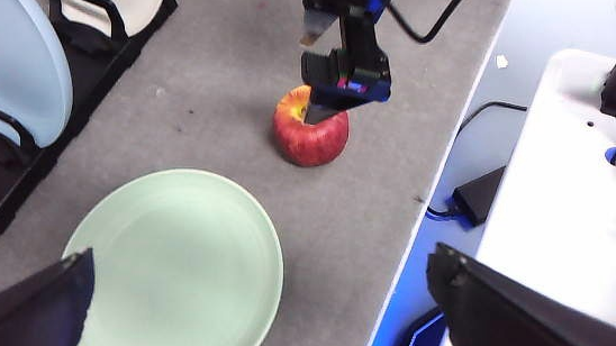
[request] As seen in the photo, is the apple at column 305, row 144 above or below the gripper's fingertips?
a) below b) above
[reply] b) above
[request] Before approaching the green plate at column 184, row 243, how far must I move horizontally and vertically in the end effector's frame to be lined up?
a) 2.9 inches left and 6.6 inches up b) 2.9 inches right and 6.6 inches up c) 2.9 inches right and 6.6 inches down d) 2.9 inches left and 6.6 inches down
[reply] d) 2.9 inches left and 6.6 inches down
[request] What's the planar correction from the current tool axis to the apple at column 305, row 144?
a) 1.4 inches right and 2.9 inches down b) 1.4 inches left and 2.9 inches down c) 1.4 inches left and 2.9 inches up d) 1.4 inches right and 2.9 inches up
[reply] a) 1.4 inches right and 2.9 inches down
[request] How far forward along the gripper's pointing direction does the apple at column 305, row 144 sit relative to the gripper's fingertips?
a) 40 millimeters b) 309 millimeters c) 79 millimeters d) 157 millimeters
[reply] b) 309 millimeters
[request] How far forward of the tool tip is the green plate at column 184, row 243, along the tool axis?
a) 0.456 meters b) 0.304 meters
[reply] b) 0.304 meters
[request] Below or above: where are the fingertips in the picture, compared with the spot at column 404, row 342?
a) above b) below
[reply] a) above
